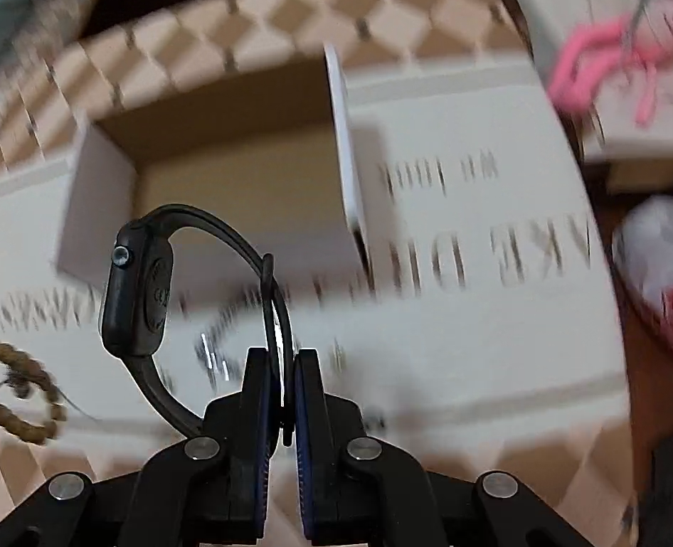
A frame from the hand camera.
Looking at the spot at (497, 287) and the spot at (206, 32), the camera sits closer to the spot at (497, 287).
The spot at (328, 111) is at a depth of 0.284 meters.
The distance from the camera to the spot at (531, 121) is 0.275 meters.
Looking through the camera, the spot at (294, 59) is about 0.239 meters away.
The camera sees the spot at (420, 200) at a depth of 0.269 meters.
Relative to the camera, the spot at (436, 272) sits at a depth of 0.253 meters.
